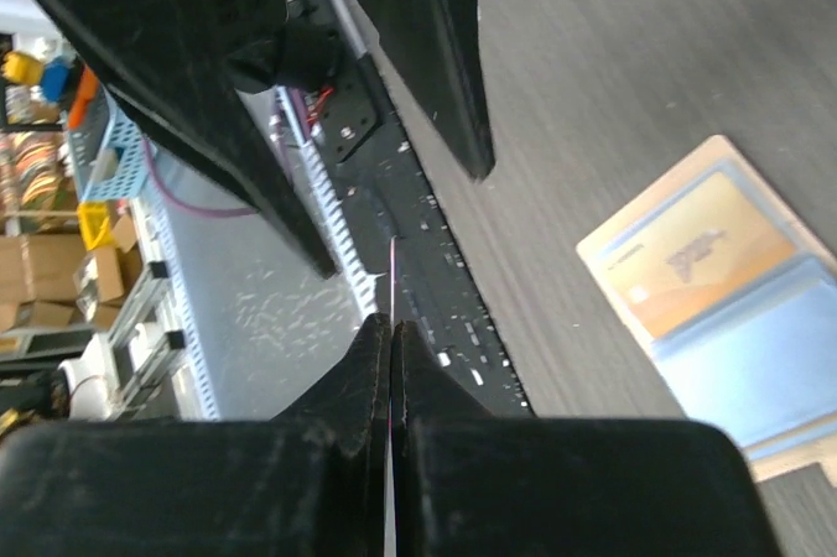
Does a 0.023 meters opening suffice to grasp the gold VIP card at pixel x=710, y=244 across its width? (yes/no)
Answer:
no
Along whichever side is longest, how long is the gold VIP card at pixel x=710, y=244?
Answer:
~0.086 meters
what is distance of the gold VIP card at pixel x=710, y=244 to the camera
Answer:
~0.287 meters
